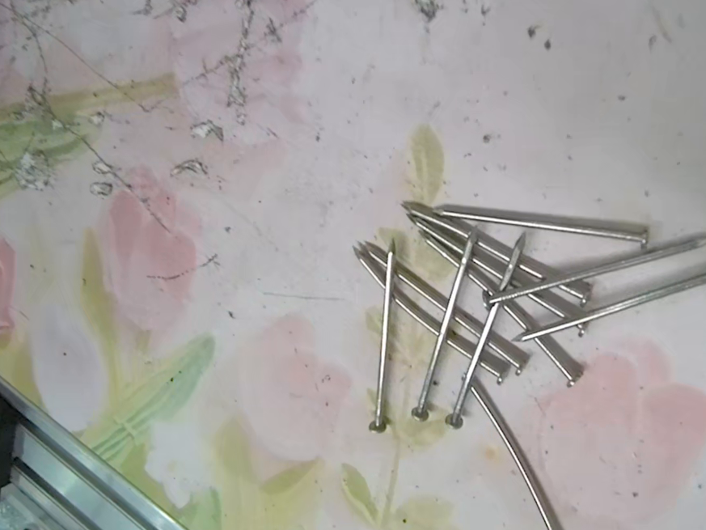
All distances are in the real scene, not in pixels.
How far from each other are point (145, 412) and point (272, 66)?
181 millimetres

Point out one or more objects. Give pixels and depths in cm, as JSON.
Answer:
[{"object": "nails", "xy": [496, 298], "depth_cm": 18.5}]

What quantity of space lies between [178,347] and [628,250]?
21.4cm

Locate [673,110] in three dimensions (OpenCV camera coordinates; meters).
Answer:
(0.094, -0.043, 0.143)

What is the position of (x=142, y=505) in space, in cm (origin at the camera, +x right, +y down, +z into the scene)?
(-10.6, 11.9, 32.8)

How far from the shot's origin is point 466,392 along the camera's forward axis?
0.650ft

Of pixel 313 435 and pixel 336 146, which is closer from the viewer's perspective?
pixel 336 146

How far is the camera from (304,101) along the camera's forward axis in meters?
0.217

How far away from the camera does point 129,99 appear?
270 mm

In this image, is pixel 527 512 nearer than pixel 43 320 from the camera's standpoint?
Yes

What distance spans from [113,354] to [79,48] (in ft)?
0.450

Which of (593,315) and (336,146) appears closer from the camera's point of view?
(593,315)

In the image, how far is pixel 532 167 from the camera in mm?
171

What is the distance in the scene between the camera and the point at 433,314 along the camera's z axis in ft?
0.670

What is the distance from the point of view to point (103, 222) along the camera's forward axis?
29.7 centimetres

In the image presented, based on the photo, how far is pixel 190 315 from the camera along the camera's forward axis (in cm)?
27.7

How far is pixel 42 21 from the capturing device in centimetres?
29.1

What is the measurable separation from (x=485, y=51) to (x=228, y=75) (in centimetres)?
11.0
